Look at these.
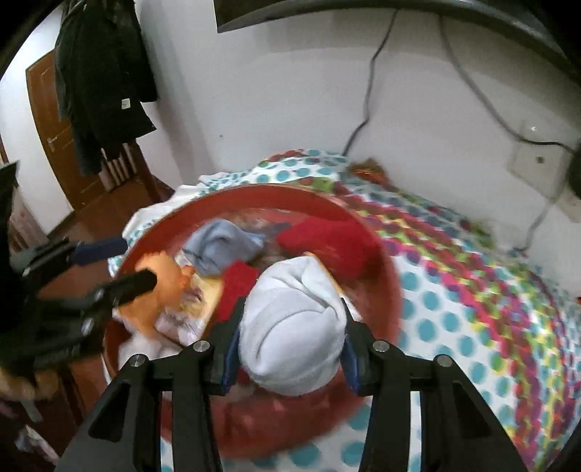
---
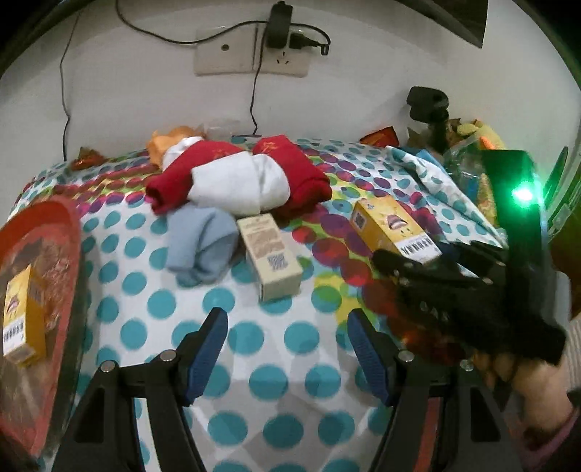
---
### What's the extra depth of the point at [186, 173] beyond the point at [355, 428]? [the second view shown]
0.060m

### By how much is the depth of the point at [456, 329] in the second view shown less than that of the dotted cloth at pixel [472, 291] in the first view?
0.113m

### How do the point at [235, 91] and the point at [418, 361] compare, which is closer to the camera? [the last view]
The point at [418, 361]

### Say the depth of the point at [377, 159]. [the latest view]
0.345m

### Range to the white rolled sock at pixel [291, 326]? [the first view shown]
0.076m

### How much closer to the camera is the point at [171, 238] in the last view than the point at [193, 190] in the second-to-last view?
0.519m

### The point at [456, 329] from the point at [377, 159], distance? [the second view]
0.332m

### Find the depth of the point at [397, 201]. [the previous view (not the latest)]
0.323m

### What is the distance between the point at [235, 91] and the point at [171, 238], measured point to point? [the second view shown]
0.269m

